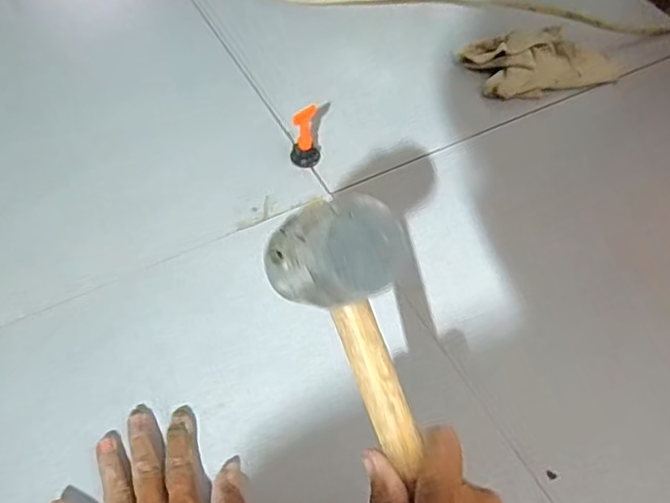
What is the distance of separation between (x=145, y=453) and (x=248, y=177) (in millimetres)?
321

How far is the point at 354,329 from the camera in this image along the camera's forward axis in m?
0.36

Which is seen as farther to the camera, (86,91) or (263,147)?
(86,91)

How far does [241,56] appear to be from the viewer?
813 mm

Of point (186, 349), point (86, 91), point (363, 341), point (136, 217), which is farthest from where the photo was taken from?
point (86, 91)

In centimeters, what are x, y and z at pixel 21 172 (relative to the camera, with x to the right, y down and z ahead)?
(-36.8, -9.2, 71.6)

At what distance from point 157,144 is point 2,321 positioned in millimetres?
266

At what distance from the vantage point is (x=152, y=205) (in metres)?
0.68

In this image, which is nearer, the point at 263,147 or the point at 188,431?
the point at 188,431

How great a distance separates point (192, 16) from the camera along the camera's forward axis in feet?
2.81

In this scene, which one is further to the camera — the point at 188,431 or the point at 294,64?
the point at 294,64

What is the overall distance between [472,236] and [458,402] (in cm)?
19.2

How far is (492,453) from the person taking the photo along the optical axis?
513 mm

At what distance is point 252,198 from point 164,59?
0.29 metres

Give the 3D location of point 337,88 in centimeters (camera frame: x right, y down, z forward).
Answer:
(0.4, -21.1, 79.2)

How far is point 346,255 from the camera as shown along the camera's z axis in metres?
0.32

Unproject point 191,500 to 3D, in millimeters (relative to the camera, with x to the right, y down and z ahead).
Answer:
(-107, 186, 457)

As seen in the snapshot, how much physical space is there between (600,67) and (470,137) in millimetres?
228

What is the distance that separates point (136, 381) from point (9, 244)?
24.5cm

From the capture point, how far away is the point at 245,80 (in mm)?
785

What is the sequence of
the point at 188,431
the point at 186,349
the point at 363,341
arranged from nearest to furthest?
the point at 363,341 → the point at 188,431 → the point at 186,349

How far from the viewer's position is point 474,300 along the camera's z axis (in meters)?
0.60

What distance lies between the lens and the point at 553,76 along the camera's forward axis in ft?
2.56
